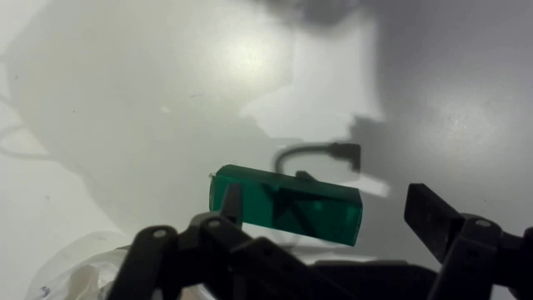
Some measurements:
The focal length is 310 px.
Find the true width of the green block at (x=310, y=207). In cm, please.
4.4cm.

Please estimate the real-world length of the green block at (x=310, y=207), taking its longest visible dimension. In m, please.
0.114m.

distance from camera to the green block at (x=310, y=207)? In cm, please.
22.7cm.

